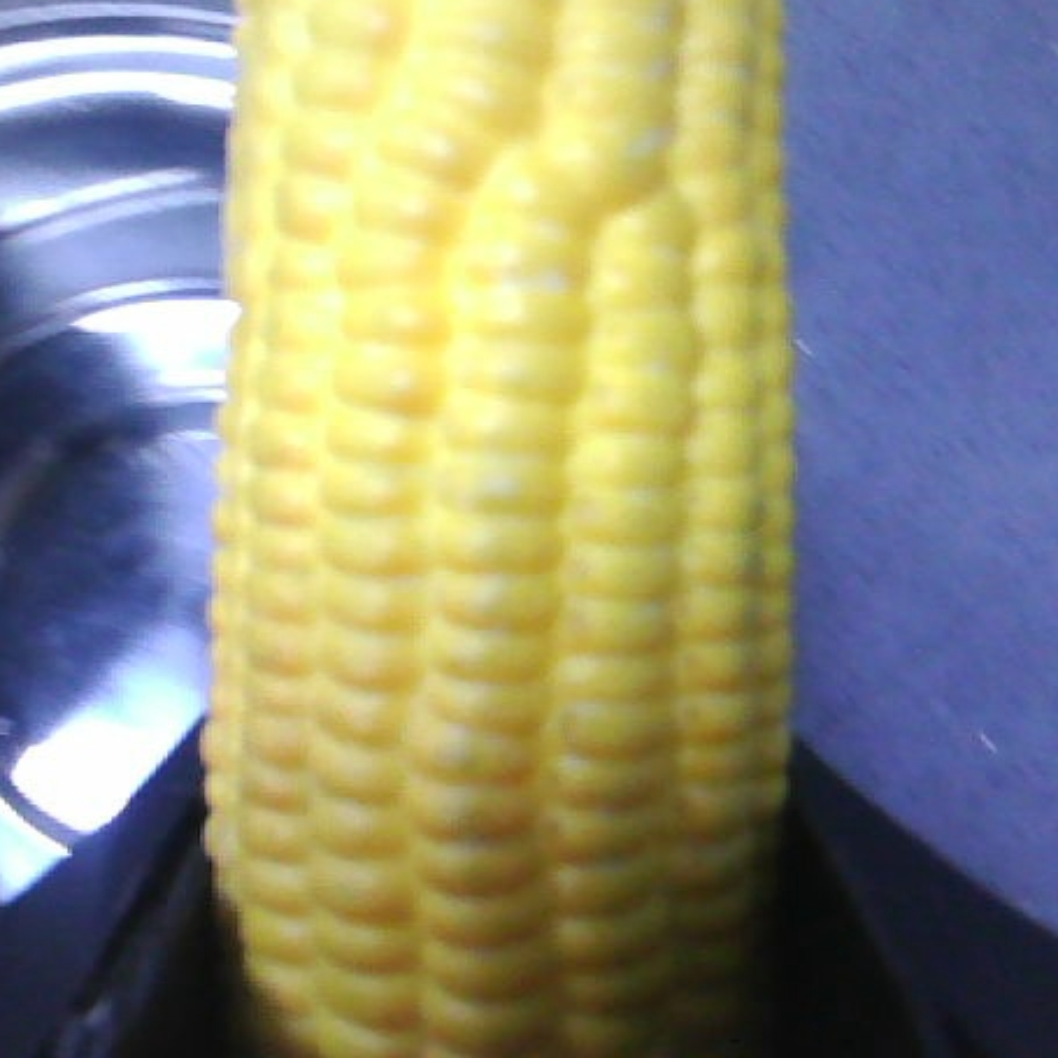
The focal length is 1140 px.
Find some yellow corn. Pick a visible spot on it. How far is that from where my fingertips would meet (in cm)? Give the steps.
Where the fingertips would meet: at (487, 787), depth: about 11.7 cm
Yellow corn: at (494, 745), depth: about 7.0 cm
Ahead = object depth - fingertip depth = 7.0 - 11.7 = -4.7 cm
Right of the fingertips: about -0.1 cm
Down from the fingertips: about -1.5 cm
Distance = sqrt(ahead^2 + right^2 + down^2) = sqrt((-4.7)^2 + (-0.1)^2 + (-1.5)^2) = 4.9 cm
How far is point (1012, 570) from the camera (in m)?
0.368
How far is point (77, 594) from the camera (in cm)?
32.2
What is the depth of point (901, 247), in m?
0.417
